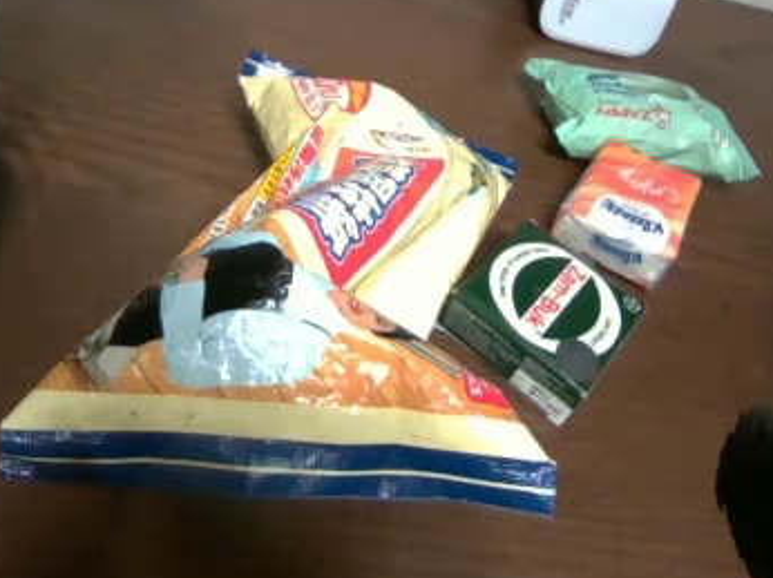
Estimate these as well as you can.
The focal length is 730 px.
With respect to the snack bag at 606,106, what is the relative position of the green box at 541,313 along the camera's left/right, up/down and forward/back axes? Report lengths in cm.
6.1 cm to the left; 9.3 cm down; 10.8 cm back
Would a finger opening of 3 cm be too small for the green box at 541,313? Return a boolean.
True
